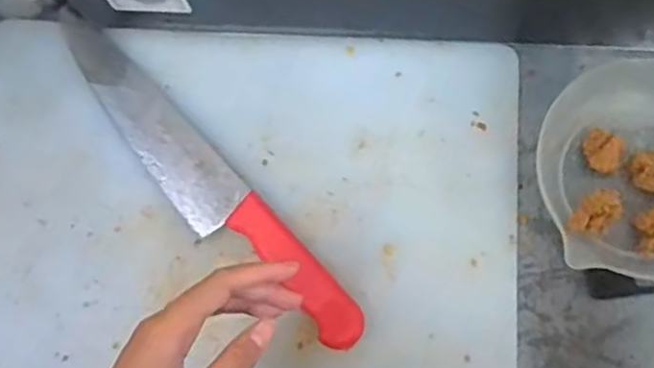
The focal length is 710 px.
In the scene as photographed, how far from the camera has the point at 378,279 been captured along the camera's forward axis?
1.729 ft

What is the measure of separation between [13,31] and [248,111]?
215 mm

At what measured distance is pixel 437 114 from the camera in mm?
559

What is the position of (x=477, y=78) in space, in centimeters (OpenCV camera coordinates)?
(12.1, -8.5, 56.0)

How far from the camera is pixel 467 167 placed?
0.544m

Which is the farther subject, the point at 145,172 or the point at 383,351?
the point at 145,172

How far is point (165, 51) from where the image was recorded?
23.89 inches

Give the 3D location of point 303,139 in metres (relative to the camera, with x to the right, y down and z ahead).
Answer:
(-0.018, -0.035, 0.566)

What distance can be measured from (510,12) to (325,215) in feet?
0.731

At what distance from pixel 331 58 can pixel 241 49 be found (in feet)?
0.255

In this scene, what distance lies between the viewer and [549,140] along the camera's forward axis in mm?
530

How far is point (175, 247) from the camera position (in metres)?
0.545

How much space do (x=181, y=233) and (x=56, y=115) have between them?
0.495ft

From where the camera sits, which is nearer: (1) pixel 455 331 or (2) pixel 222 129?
(1) pixel 455 331

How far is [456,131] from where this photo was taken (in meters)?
0.553

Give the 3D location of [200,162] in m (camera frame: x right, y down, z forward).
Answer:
(-0.097, -0.017, 0.560)

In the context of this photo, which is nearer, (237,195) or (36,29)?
(237,195)

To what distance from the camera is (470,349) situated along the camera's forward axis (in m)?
0.505

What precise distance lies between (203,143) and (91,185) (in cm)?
9.0

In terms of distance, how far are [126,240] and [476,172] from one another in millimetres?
270

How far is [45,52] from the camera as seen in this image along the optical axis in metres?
0.610
